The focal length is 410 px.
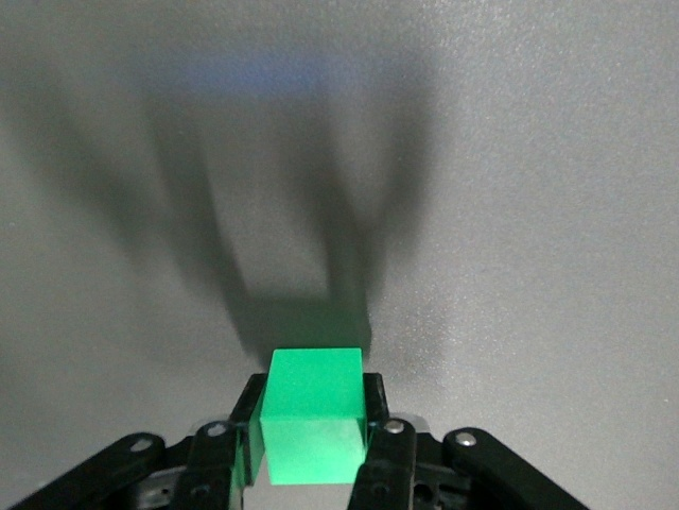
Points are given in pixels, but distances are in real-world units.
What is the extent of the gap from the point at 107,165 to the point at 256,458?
0.352 feet

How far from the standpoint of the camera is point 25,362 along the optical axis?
0.567ft

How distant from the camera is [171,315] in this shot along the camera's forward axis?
0.16 metres

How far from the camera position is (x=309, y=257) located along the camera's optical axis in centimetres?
14.4

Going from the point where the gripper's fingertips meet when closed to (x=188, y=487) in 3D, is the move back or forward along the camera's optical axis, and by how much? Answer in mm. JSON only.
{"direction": "back", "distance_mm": 77}

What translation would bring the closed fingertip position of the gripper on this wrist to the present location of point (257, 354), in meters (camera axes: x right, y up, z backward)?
(-0.024, 0.024, -0.001)

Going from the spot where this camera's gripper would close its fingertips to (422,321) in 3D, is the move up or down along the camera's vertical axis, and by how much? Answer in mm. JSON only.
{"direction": "up", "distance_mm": 39}

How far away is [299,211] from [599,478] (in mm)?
188

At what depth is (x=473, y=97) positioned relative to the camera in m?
0.12

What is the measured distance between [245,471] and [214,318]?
0.187 feet

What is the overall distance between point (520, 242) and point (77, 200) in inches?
5.89

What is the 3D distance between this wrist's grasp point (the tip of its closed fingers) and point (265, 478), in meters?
0.07

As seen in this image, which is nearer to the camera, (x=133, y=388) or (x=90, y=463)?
(x=90, y=463)

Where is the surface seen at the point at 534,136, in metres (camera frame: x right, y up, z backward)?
(0.057, 0.037, -0.121)

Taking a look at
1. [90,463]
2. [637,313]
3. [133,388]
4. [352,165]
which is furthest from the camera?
[133,388]

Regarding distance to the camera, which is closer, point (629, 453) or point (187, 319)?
point (187, 319)

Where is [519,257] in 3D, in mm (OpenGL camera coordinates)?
(60, 1, -140)

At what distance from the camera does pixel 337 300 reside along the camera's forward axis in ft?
0.50

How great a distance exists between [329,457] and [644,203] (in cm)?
13.2

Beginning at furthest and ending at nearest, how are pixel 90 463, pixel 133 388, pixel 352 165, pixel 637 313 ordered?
pixel 133 388
pixel 637 313
pixel 352 165
pixel 90 463

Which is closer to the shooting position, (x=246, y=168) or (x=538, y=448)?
(x=246, y=168)

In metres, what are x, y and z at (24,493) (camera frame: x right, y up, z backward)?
(-0.168, -0.123, -0.216)

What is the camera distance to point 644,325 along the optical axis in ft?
0.49

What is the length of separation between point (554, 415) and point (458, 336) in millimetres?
62

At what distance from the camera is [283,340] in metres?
0.16

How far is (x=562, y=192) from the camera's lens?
129 mm

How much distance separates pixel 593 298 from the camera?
0.480 ft
